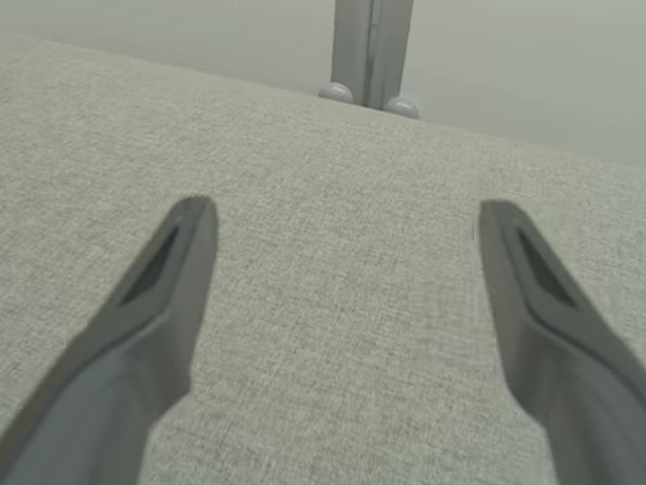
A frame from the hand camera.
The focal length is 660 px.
Which one is closer to the lens, the point at [242, 171] or the point at [133, 409], in this image?

The point at [133, 409]

Tell which is farther away: the point at [501, 15] or the point at [121, 171].

The point at [501, 15]

Which is farther out, the point at [602, 98] or the point at [87, 106]?

The point at [602, 98]

